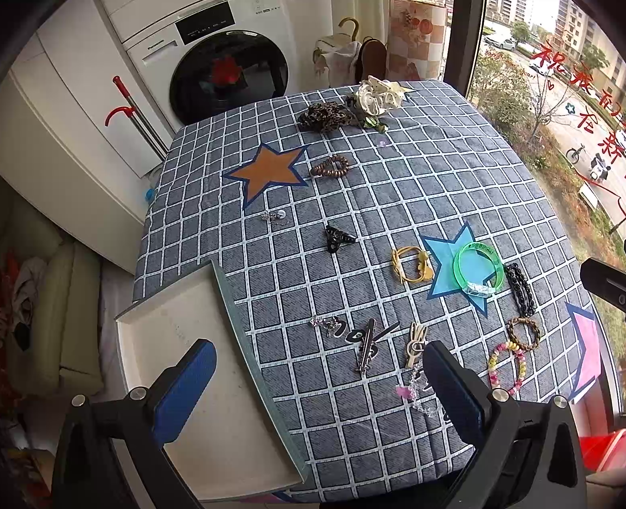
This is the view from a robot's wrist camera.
In this image, which is closer: pixel (464, 118) or the white tray at pixel (225, 412)?
1. pixel (464, 118)
2. the white tray at pixel (225, 412)
Answer: 2.
how far away is pixel (261, 235) from the camera in this shot
1. 193 mm
2. 356 mm
Answer: 2.
what is distance of pixel (484, 175) to the camera
1. 353 mm
2. 227 mm
Answer: 1.
Between pixel (314, 67) and pixel (366, 175), which is further from where the shot was taken?
1. pixel (314, 67)
2. pixel (366, 175)
Answer: 1.
Which is farther out, pixel (390, 445) or pixel (193, 295)?
1. pixel (390, 445)
2. pixel (193, 295)
Answer: 2.
